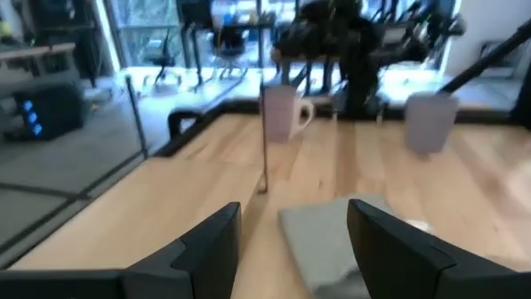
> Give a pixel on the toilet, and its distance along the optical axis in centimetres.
I can't find the toilet in this picture.
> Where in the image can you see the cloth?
<328, 242>
